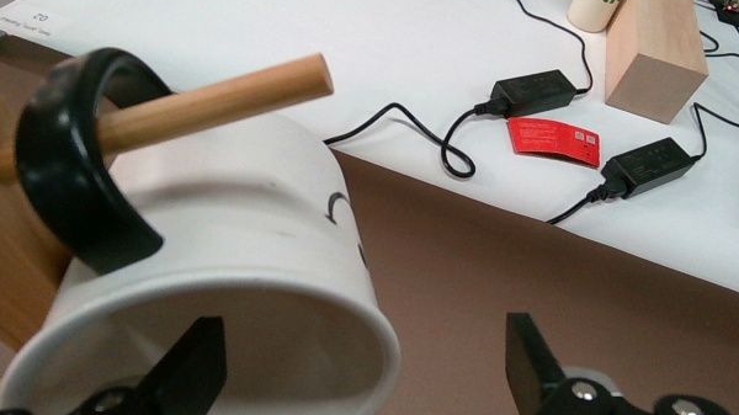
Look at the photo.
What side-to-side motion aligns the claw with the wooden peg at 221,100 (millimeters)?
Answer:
About 28 millimeters to the left, I think.
